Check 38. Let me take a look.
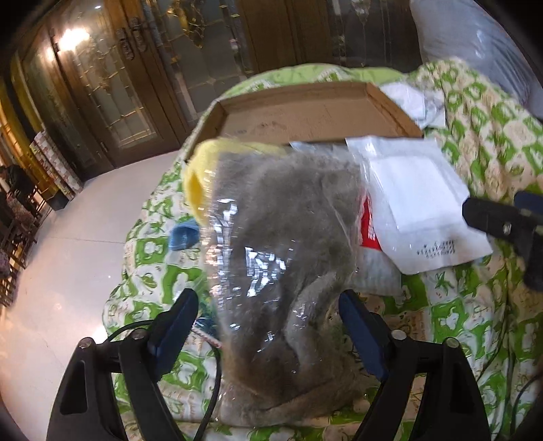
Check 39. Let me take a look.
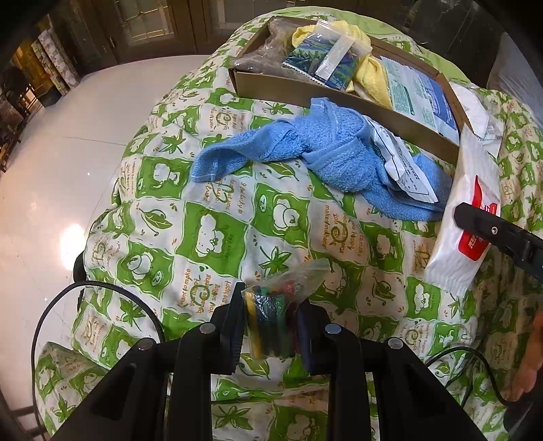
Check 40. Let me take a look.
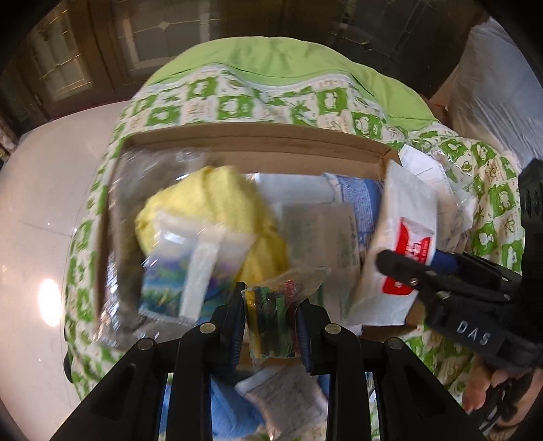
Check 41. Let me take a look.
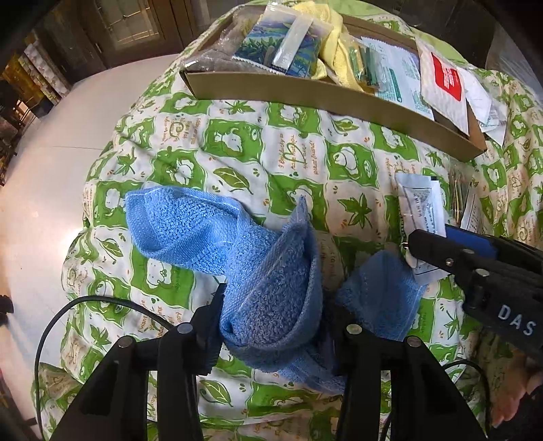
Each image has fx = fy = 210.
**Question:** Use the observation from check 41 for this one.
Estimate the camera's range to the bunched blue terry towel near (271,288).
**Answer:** The bunched blue terry towel near (271,288) sits about 3.0 in away.

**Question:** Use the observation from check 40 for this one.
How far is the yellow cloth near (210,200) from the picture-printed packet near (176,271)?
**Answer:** It comes to 2.1 in.

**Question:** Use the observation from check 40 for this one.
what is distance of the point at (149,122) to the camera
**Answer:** Estimated at 8.2 in.

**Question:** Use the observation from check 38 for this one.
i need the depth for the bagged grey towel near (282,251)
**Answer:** Depth: 4.0 in.

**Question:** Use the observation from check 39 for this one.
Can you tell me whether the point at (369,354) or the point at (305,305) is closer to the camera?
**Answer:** The point at (369,354) is closer.

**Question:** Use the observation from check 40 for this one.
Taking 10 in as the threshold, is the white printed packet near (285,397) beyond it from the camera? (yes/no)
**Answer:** No.

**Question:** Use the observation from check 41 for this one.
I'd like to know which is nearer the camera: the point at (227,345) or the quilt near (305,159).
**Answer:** The point at (227,345) sits closer.

